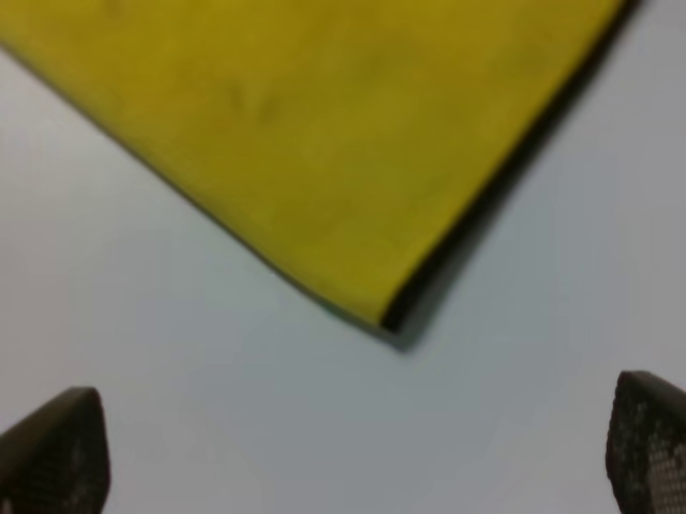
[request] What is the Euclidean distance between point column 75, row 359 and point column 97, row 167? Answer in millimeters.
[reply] 85 millimeters
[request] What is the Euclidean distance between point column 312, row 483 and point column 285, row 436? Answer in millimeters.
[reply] 23 millimeters
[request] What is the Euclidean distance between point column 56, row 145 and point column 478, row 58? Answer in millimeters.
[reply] 198 millimeters
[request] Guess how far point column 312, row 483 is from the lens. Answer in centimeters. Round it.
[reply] 28 centimeters
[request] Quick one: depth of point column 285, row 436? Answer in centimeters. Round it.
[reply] 28 centimeters
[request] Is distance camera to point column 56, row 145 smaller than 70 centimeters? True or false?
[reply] true
